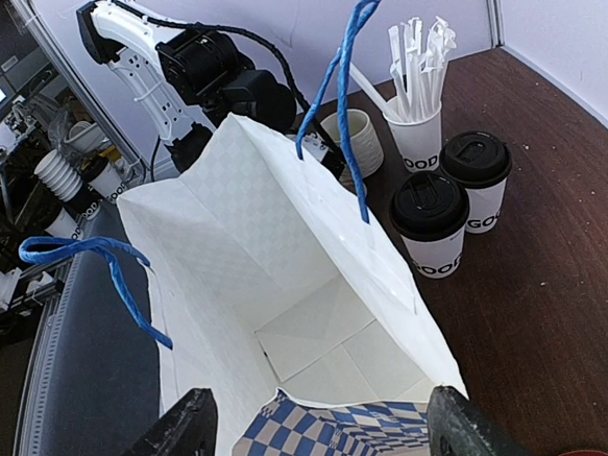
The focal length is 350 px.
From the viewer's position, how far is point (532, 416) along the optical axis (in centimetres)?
27.6

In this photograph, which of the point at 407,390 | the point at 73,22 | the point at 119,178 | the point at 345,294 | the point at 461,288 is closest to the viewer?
the point at 407,390

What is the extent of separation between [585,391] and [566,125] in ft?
1.472

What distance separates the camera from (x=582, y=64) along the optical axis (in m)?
0.476

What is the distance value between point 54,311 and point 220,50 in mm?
721

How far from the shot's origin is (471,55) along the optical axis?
28.27 inches

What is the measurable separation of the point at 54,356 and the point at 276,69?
819 mm

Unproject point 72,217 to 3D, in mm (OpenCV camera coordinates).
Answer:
(-638, -25, 833)

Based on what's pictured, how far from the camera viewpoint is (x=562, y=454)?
0.225 metres

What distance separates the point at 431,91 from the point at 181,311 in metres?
0.386

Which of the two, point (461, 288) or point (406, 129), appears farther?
point (406, 129)

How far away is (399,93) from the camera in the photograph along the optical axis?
449mm

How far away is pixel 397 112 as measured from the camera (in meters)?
0.492

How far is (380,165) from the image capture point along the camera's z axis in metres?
0.583

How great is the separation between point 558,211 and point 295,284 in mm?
376

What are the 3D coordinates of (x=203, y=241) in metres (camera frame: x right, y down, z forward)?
(-0.095, 0.013, 0.327)

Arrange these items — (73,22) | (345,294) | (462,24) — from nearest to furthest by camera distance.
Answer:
(345,294)
(73,22)
(462,24)

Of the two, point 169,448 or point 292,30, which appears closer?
point 169,448

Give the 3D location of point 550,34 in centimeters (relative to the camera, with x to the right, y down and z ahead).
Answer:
(50.8, -39.9, 53.2)

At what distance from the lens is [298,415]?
0.150m

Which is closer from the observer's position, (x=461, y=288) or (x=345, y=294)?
(x=461, y=288)

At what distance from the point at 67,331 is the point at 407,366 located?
680 millimetres

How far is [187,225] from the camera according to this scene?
307mm
